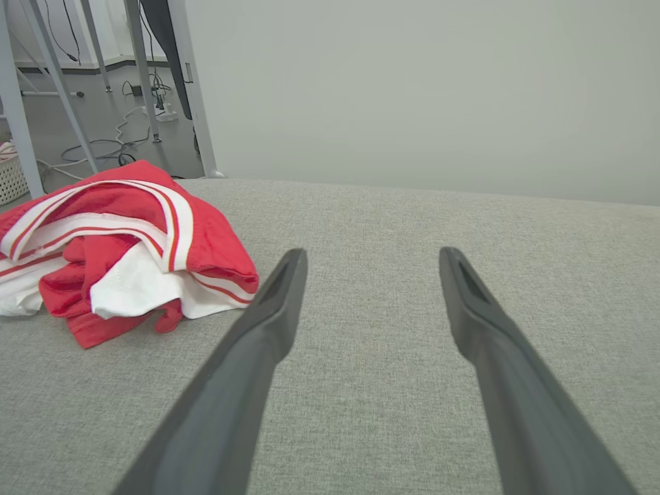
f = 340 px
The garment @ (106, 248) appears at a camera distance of 24.5 cm.
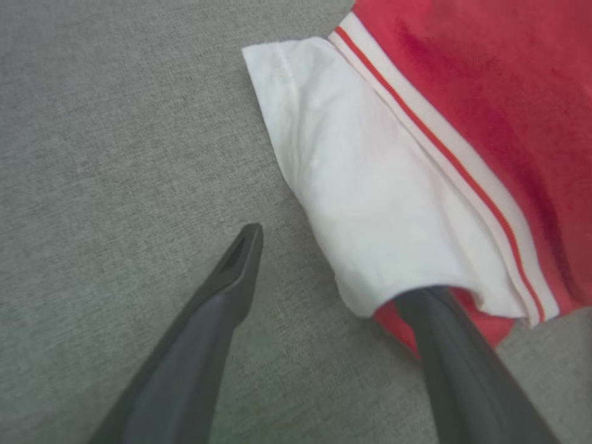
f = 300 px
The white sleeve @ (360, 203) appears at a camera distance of 9.7 cm.
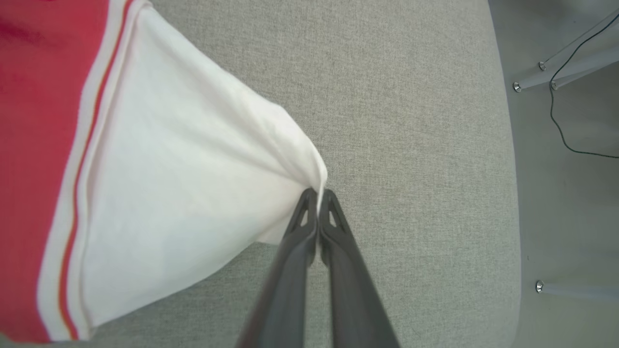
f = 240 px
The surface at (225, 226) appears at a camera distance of 13.6 cm.
